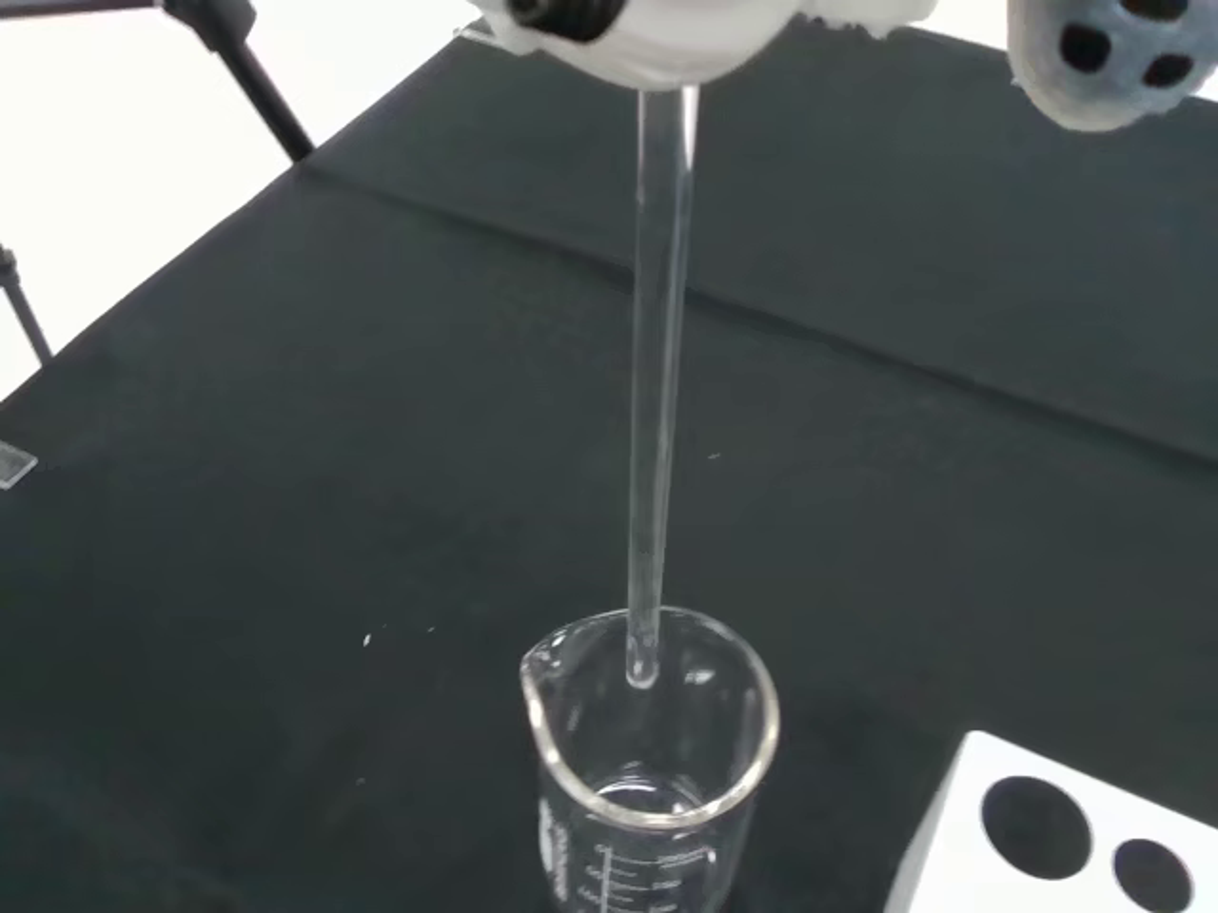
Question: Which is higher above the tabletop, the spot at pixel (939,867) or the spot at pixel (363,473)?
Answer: The spot at pixel (939,867).

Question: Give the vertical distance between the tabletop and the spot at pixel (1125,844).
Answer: 3.3 in.

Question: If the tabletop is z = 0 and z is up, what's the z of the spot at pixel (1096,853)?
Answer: 3.4 in.

